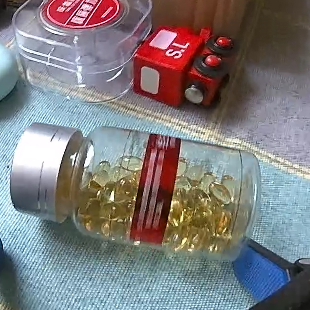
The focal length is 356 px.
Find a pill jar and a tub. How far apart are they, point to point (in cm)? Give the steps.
Pill jar: pixel (138, 192), depth ≈ 12.4 cm
Tub: pixel (84, 40), depth ≈ 17.7 cm
Difference across the image ≈ 7.7 cm
Depth difference = 17.7 − 12.4 = 5.3 cm
Total distance = √(difference across the image² + depth difference²) = √(7.7² + 5.3²) = 9.3 cm
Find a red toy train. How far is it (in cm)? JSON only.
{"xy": [179, 68], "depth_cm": 17.8}
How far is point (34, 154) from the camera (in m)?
0.132
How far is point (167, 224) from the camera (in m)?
0.123
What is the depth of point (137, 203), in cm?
12.4
